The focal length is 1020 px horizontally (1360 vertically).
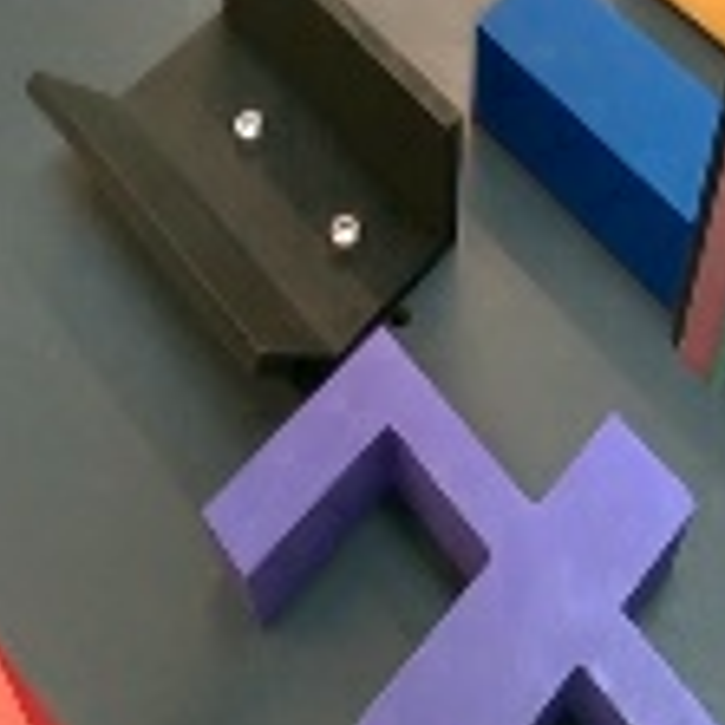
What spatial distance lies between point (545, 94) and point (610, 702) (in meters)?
0.152

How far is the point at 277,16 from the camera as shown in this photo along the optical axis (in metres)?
0.363

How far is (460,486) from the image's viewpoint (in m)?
0.283

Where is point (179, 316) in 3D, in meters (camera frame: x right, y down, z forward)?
(-0.061, -0.012, 0.347)

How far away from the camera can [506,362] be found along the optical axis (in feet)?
1.090

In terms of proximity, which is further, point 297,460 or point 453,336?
point 453,336

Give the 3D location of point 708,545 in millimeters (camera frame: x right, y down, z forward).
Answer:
(104, 41, 302)

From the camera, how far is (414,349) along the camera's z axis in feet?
1.103

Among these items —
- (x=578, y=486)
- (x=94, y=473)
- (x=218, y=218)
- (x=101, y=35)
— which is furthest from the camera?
(x=101, y=35)

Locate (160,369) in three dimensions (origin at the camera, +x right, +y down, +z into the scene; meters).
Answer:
(-0.066, 0.001, 0.339)

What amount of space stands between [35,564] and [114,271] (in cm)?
8.2

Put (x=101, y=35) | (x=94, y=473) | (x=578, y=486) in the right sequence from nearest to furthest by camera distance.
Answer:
(x=578, y=486) → (x=94, y=473) → (x=101, y=35)

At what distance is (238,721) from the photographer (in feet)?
0.955

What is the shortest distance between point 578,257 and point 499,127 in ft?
0.157

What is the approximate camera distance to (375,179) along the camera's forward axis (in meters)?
0.357

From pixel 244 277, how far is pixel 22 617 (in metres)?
0.101

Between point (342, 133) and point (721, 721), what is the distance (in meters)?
0.191

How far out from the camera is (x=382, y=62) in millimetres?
323

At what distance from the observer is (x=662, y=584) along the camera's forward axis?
0.298 m

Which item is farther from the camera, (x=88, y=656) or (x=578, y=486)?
(x=88, y=656)

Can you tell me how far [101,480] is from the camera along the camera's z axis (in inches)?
12.76

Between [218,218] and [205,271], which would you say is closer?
[205,271]

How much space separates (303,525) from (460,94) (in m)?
0.153
